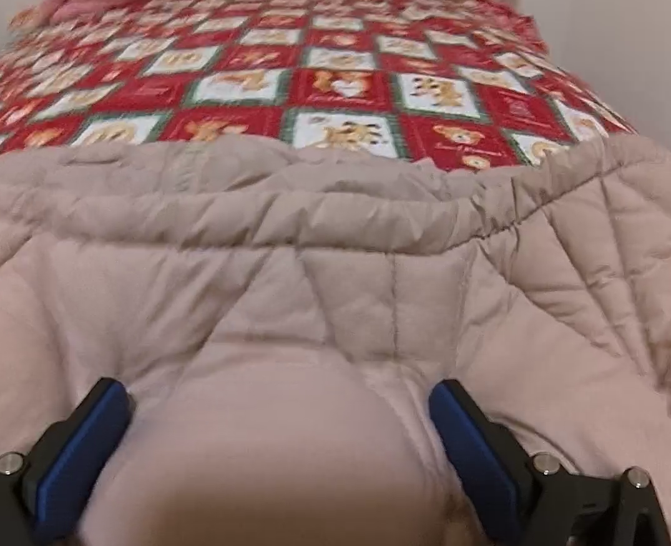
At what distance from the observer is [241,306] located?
122 millimetres

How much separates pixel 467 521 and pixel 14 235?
0.659 feet

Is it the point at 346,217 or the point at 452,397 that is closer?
the point at 452,397

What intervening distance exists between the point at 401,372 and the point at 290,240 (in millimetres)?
59

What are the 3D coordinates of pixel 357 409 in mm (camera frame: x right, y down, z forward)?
(7, 36, 99)

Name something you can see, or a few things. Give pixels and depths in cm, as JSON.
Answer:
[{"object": "puffy beige quilted coat", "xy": [286, 302], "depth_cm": 12.2}]

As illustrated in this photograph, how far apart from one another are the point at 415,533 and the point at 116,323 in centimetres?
11.3

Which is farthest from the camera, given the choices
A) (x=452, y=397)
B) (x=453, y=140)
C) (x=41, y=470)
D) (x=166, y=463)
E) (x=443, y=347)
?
(x=453, y=140)

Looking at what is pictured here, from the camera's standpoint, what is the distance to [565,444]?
90 mm

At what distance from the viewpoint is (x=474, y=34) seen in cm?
59.3

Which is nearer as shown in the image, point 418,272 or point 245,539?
point 245,539

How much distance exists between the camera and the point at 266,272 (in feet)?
0.420

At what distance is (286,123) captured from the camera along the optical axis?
0.274m

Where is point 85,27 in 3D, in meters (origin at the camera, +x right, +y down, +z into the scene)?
(-0.586, -0.622, 0.654)

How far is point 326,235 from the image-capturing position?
0.135 metres

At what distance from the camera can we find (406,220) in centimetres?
14.1

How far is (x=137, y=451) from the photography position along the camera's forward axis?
0.081 metres

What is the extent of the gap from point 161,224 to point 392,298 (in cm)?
8.8
